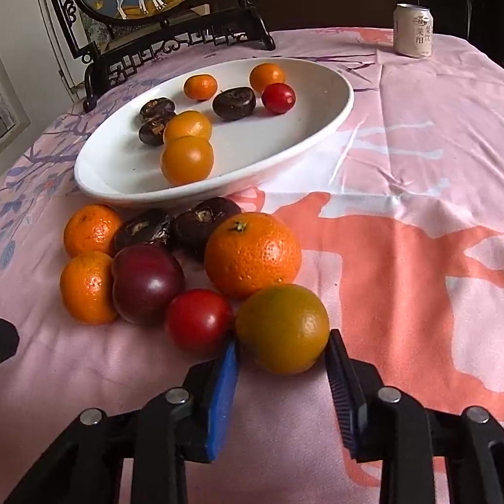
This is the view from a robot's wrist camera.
On a slide of this picture viewed from its reverse side, which way from the dark purple plum is the large bumpy orange at pixel [253, 255], right or left? left
If the dark purple plum and the large bumpy orange at pixel [253, 255] got mixed up and traded places, where would the dark purple plum sit relative to the large bumpy orange at pixel [253, 255] afterward, right or left? right
In a left-right mirrored copy of the photo, which side of the greenish-orange round citrus fruit at pixel [283, 329] is the small red tomato at pixel [198, 319] on, right or left? right
Which direction, right or left as seen by the camera, moves the greenish-orange round citrus fruit at pixel [283, 329] horizontally farther from the small red tomato at pixel [198, 319]? right
